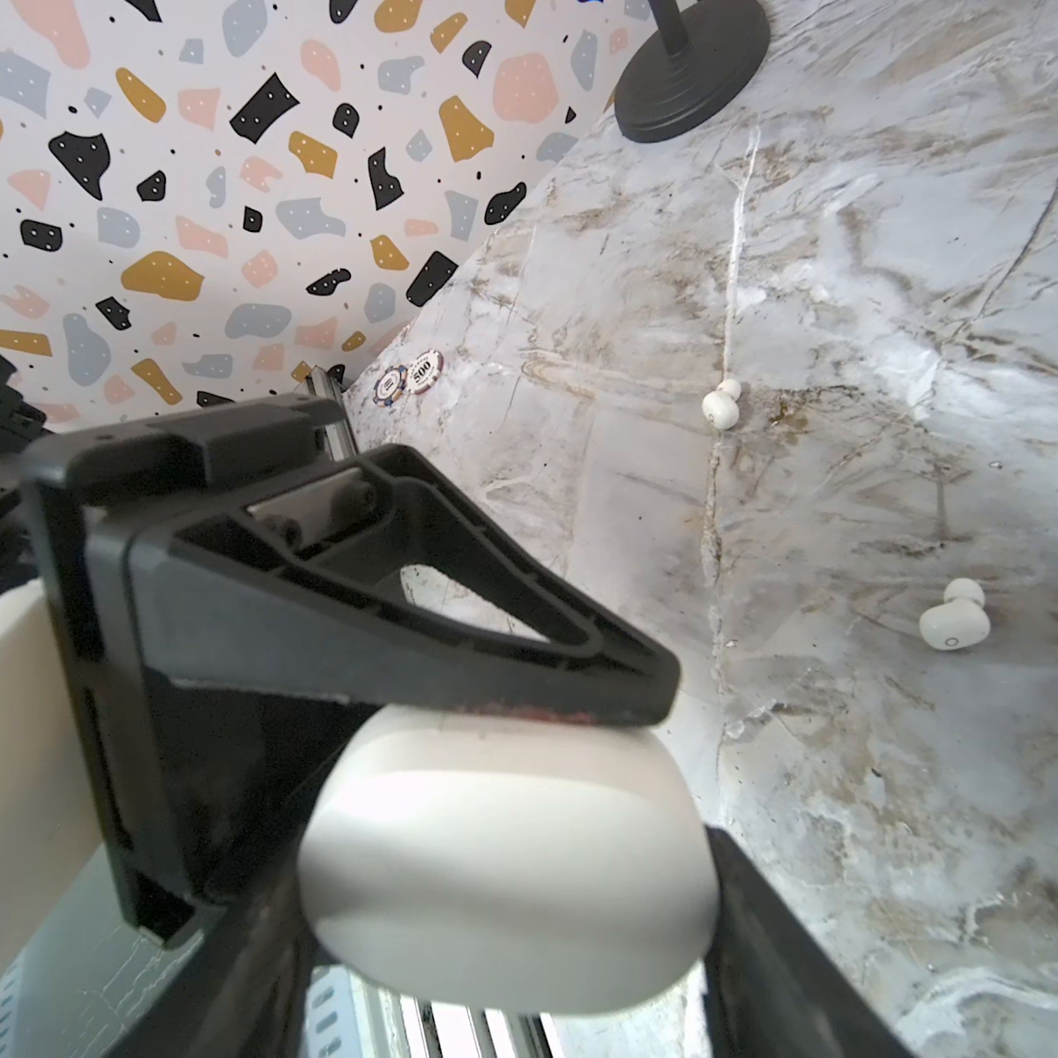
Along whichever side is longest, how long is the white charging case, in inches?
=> ~2.3 inches
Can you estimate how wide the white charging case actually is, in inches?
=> ~1.6 inches
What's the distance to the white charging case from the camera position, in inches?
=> ~3.2 inches
